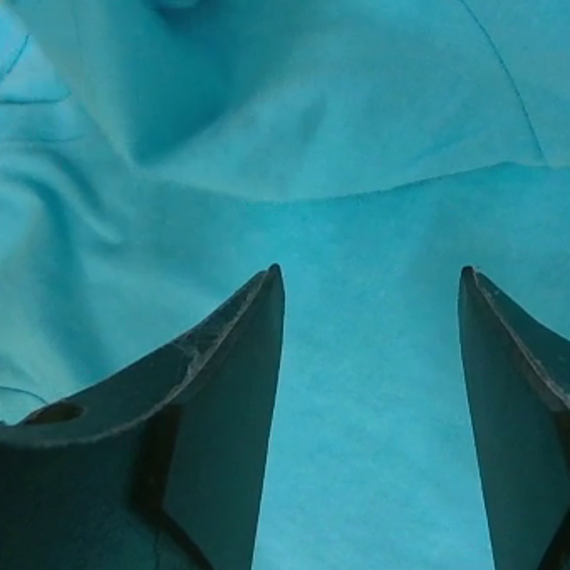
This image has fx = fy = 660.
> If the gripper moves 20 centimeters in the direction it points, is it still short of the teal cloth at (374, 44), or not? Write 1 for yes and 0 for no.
0
